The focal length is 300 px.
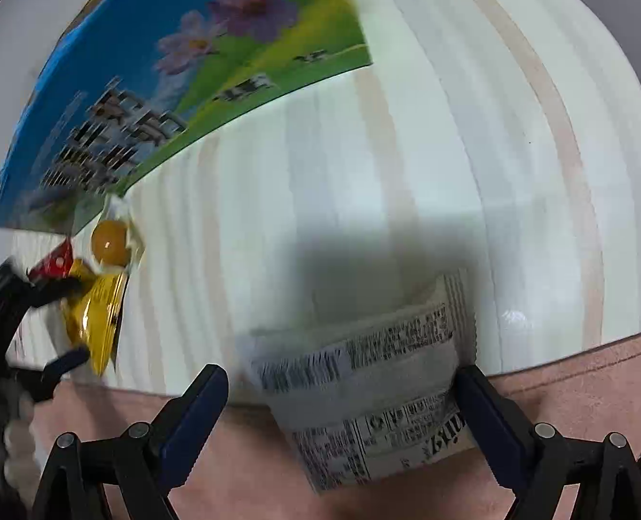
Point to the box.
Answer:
(175, 89)

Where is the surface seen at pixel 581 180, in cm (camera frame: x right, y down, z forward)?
(12.1, -4.2, 9.5)

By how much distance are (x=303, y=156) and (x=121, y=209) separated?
0.554 ft

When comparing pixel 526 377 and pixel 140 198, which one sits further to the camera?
pixel 140 198

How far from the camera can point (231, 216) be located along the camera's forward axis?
166mm

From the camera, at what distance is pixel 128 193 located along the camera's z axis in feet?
0.688

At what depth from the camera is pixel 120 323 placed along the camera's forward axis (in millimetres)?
204

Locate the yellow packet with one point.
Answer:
(98, 314)

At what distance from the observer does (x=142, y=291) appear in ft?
0.639

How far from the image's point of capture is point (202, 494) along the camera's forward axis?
16.5 cm

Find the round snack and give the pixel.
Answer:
(110,243)

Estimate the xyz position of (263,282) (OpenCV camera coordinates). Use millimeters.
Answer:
(-31, 11, 155)

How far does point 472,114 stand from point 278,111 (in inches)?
4.24

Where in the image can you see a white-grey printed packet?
(366, 391)

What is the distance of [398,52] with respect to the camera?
13.6 centimetres

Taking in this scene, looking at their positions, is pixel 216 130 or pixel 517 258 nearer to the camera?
pixel 517 258

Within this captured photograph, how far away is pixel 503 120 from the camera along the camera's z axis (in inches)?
4.40

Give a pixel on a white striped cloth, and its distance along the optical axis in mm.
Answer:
(390, 151), 134 mm

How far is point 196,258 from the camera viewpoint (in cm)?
17.4

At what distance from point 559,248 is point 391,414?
10.4 centimetres

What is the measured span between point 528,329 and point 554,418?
5.3 centimetres

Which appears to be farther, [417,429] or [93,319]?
[93,319]
